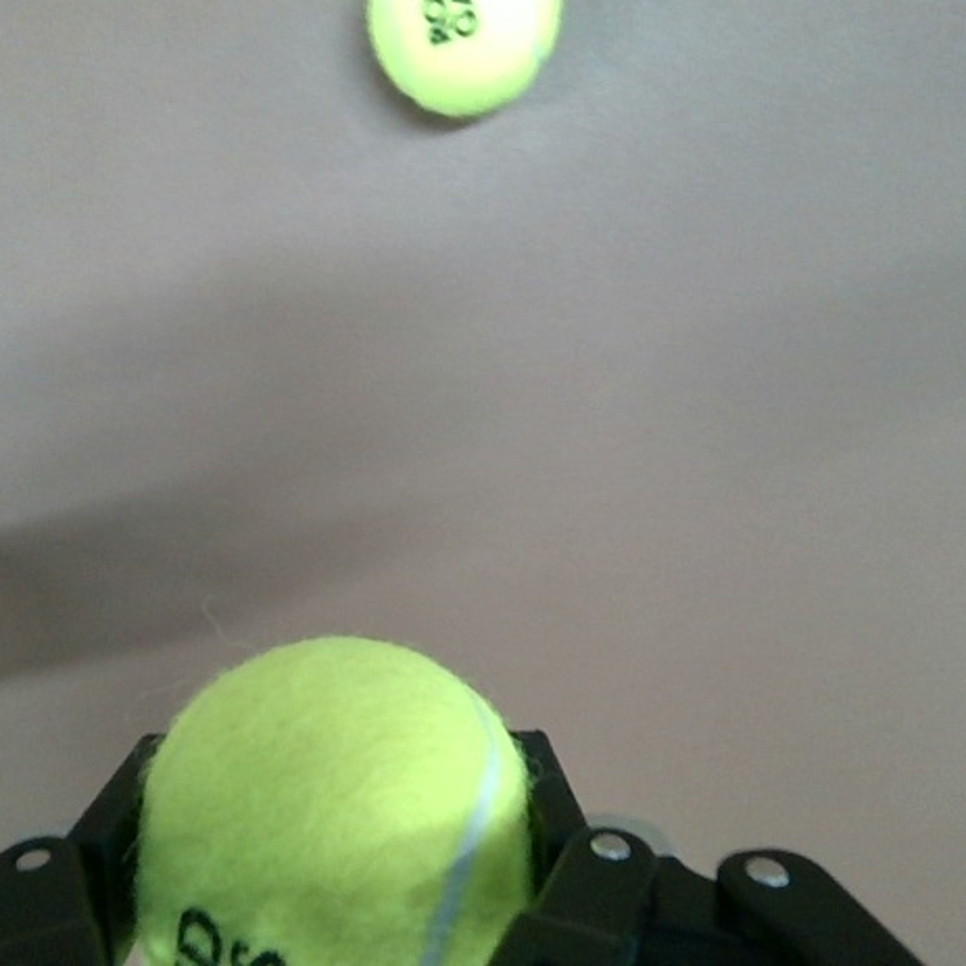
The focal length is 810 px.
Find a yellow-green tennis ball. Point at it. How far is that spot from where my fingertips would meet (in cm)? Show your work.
Where the fingertips would meet: pixel (343, 762), depth ≈ 16.4 cm
Yellow-green tennis ball: pixel (334, 800), depth ≈ 11.4 cm
Ahead = object depth - fingertip depth = 11.4 - 16.4 = -5.0 cm
Right of the fingertips ≈ 0.2 cm
Down from the fingertips ≈ -1.3 cm
Straight-line distance = sqrt(ahead^2 + right^2 + down^2) = sqrt((-5.0)^2 + 0.2^2 + (-1.3)^2) = 5.2 cm
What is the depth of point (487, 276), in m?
0.35
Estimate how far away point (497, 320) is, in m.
0.36
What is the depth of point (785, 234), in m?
0.35
